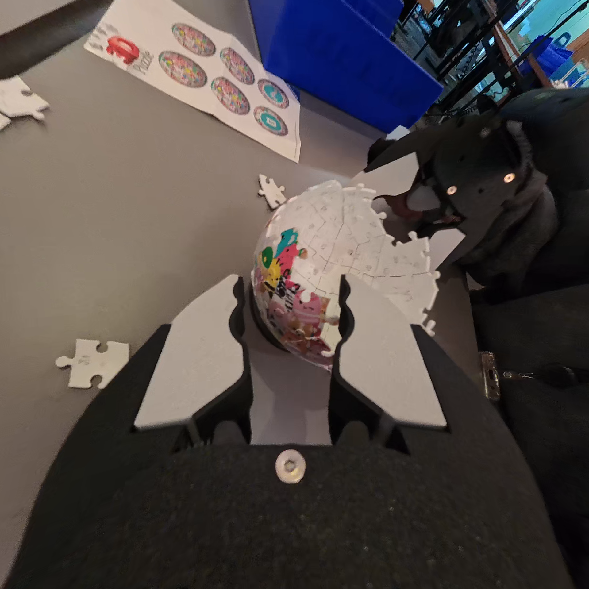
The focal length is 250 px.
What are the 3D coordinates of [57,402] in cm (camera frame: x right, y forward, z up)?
(-12.6, 13.2, -5.7)

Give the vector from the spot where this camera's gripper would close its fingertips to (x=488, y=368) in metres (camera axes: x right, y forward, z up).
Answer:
(0.292, 0.227, -0.121)

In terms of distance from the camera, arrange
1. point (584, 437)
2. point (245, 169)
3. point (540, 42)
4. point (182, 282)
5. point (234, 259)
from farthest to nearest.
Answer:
point (540, 42)
point (584, 437)
point (245, 169)
point (234, 259)
point (182, 282)

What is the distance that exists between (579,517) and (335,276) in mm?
415

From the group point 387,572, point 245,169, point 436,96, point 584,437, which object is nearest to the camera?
point 387,572

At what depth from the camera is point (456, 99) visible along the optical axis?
2.999 m

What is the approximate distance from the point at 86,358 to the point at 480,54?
197.12 inches

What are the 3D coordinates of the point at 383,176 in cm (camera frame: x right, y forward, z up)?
(7.2, 20.1, 9.6)

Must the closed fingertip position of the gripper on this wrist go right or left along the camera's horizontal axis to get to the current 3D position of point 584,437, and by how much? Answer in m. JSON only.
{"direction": "right", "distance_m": 0.334}

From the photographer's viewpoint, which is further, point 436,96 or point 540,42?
point 540,42

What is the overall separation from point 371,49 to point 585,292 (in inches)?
16.47

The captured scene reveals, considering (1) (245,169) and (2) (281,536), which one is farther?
(1) (245,169)

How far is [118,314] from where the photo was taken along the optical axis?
6.25 inches

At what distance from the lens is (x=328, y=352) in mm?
137

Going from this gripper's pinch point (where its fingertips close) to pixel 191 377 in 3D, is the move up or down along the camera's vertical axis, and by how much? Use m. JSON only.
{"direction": "down", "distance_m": 0.033}

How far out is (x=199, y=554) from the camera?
39mm

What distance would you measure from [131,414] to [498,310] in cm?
49.3

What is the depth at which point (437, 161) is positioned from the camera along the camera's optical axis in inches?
7.50

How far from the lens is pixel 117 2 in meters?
0.241

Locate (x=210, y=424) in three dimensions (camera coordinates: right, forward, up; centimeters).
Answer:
(-2.2, 6.5, -3.4)

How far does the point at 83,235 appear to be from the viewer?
0.163 meters

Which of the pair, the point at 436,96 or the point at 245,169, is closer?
the point at 245,169

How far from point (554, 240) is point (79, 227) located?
52.6 cm

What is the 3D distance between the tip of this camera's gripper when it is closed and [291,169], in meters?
0.207

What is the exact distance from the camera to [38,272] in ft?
0.477

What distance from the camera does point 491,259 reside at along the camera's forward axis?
36.9 cm

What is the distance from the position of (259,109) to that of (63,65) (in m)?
0.180
